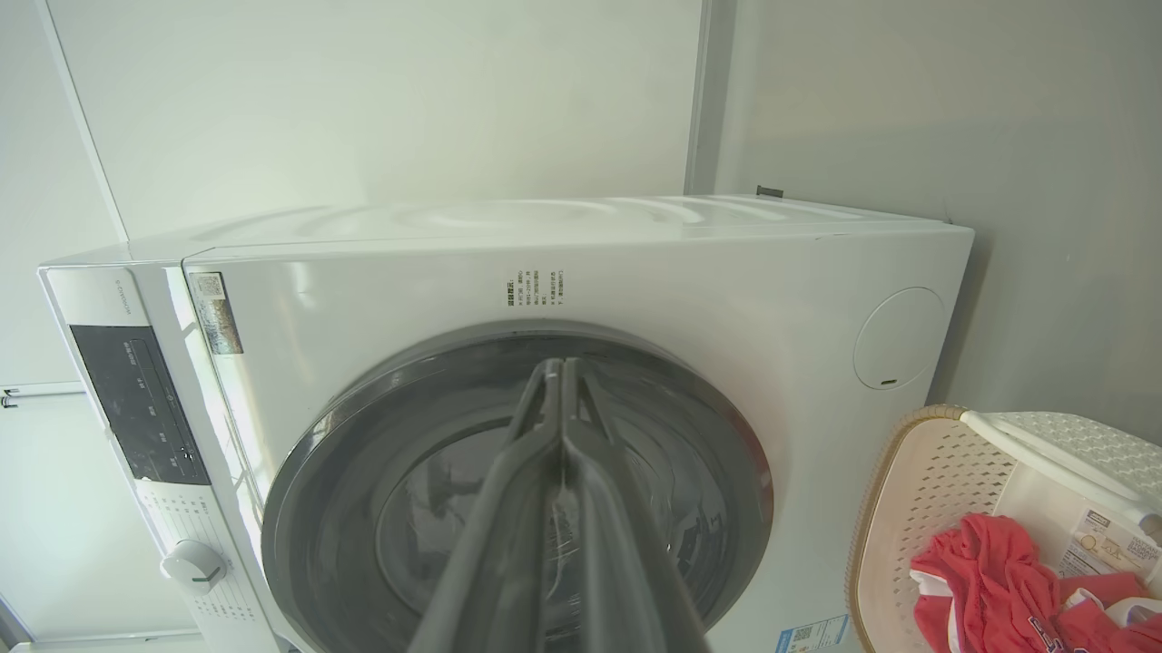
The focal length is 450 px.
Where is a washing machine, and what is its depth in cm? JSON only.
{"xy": [309, 343], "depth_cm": 37.0}
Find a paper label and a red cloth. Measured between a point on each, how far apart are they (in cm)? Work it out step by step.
Paper label: pixel (824, 628), depth ≈ 62.8 cm
Red cloth: pixel (982, 554), depth ≈ 38.2 cm
Gap across the image ≈ 20.8 cm
Depth gap = 62.8 - 38.2 = 24.6 cm
Distance = sqrt(gap across the image^2 + depth gap^2) = sqrt(20.8^2 + 24.6^2) = 32.2 cm
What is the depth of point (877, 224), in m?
0.438
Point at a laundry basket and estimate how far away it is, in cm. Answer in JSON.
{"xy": [950, 477], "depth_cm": 41.5}
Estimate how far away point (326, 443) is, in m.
0.370
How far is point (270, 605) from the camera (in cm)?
46.1
